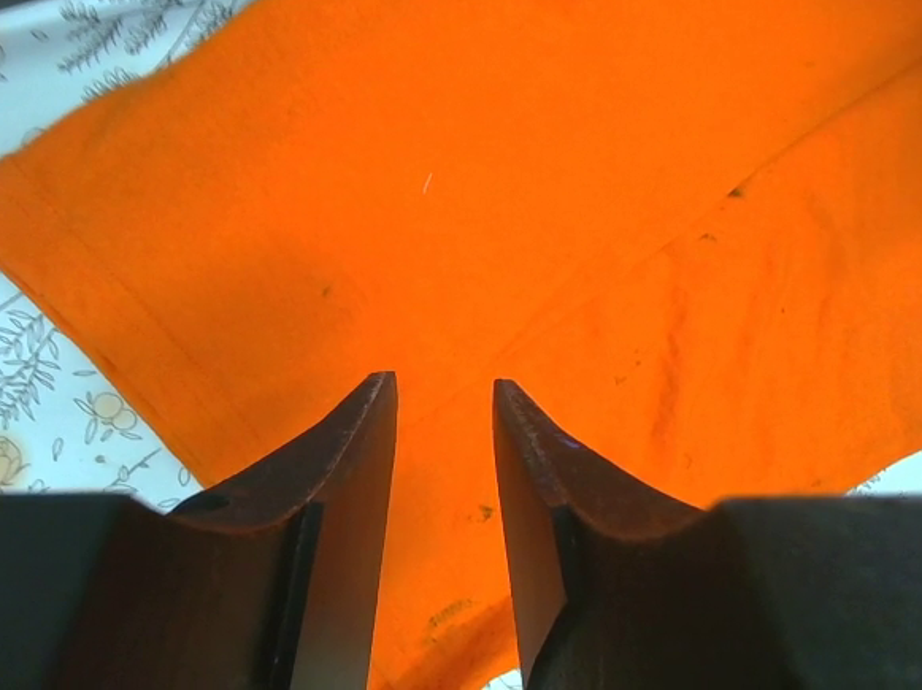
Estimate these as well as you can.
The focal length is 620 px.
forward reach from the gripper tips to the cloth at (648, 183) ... 10 centimetres
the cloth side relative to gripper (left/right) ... right
